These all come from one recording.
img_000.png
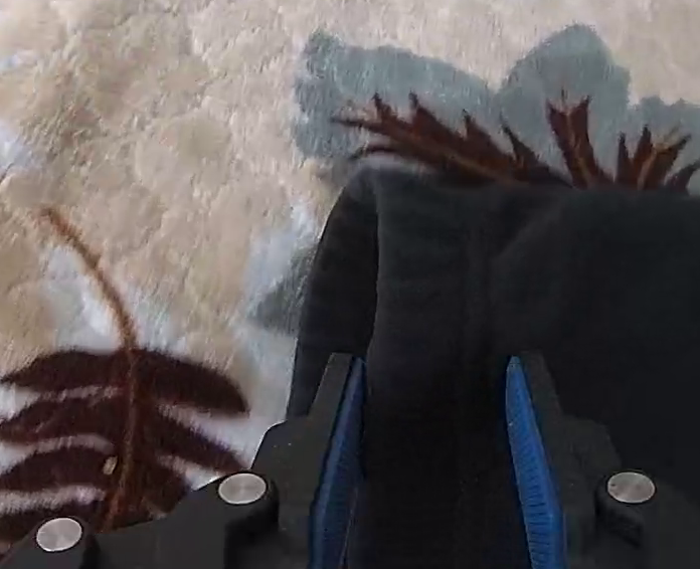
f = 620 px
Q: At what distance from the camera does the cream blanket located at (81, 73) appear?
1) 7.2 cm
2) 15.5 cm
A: 2
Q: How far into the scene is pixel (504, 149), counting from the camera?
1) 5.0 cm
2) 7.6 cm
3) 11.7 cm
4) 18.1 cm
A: 4
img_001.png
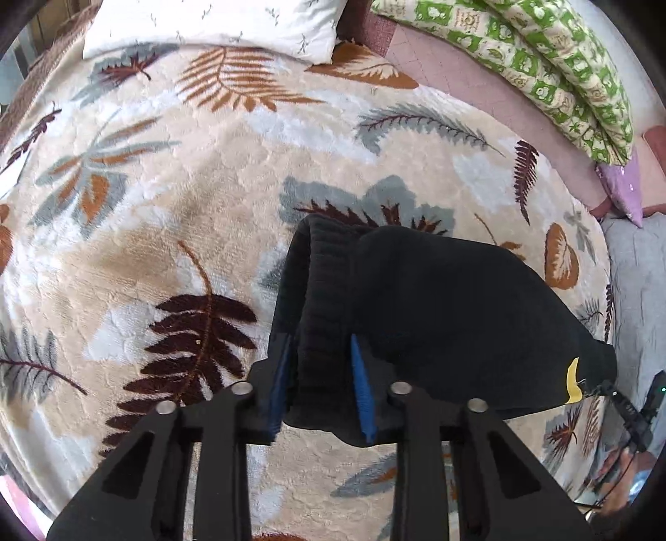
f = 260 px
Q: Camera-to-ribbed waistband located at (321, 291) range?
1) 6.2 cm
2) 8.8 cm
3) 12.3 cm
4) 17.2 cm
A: 3
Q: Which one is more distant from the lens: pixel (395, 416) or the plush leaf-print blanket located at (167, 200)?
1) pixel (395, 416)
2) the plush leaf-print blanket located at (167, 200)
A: 2
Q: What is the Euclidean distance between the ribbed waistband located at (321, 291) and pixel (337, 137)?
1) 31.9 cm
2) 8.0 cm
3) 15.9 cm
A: 3
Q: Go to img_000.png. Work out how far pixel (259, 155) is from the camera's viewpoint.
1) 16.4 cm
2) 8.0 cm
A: 1
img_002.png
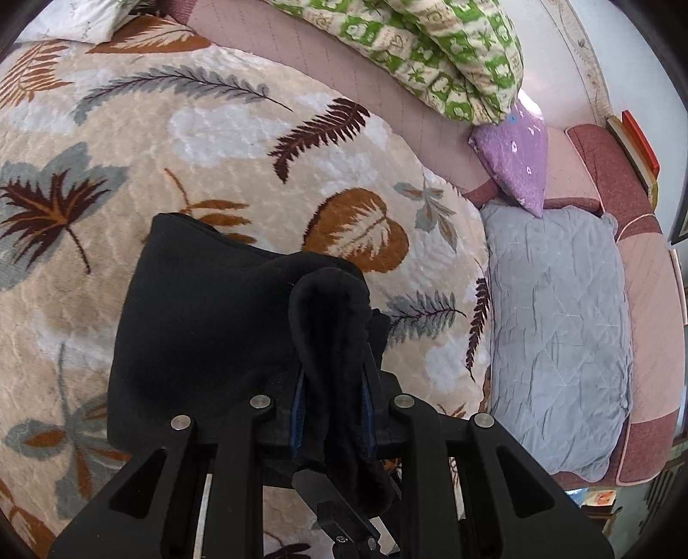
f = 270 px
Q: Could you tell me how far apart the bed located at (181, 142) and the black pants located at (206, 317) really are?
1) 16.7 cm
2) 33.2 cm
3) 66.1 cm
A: 1
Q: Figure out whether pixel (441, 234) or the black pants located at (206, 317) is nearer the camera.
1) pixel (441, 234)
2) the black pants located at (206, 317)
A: 2
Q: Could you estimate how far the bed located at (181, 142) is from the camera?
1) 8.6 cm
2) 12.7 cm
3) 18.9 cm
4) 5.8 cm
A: 3
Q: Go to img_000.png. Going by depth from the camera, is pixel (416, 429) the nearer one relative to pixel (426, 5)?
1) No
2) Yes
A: 2
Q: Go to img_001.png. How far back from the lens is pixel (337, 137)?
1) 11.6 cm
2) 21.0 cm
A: 2
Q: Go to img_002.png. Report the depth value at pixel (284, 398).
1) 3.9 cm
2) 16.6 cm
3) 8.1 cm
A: 3
